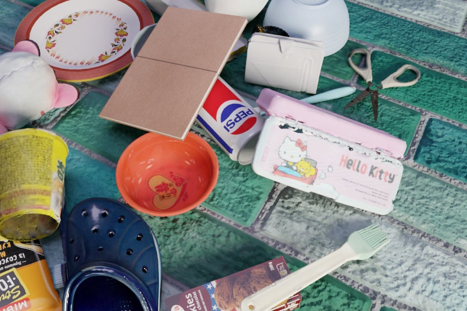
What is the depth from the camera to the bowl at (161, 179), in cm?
65.4
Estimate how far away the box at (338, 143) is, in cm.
65.2
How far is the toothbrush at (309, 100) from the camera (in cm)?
75.7
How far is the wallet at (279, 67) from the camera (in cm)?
76.1
